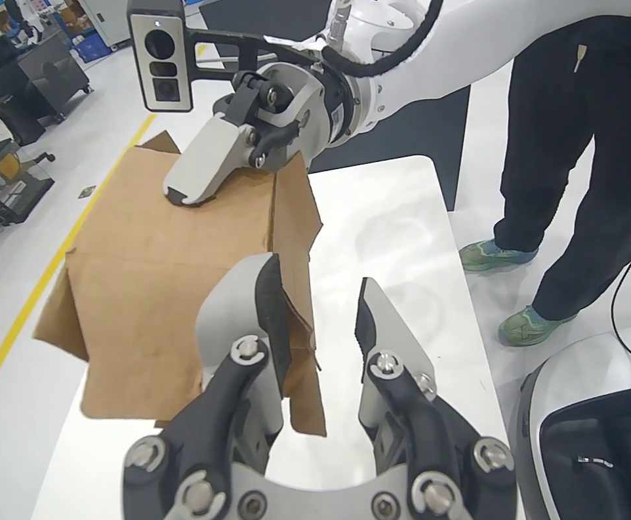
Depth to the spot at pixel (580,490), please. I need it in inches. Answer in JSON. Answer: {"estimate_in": 21.2}
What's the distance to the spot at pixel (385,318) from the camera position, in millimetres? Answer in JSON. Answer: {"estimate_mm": 104}
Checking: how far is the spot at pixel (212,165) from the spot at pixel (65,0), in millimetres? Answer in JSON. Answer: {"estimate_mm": 6795}
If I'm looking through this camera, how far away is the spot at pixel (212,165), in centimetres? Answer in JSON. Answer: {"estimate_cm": 17.5}
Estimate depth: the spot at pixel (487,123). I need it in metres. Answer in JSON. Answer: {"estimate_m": 1.706}
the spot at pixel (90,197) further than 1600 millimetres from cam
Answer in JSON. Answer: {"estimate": true}
